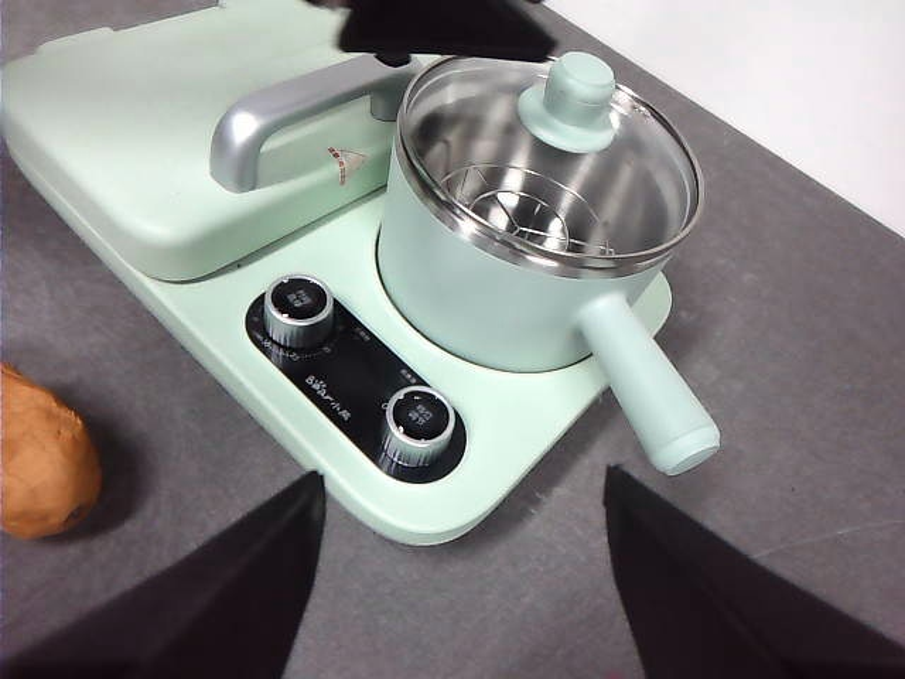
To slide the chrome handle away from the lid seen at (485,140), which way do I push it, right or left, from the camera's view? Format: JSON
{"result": "left"}
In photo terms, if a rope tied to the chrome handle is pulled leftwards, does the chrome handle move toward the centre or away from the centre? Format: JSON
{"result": "away from the centre"}
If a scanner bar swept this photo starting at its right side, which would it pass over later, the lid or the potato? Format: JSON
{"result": "the potato"}
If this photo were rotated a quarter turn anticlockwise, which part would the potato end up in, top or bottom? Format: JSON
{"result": "bottom"}
